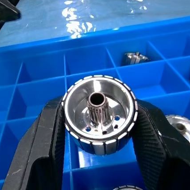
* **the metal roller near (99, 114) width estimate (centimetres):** 3
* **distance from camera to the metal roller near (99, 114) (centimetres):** 8
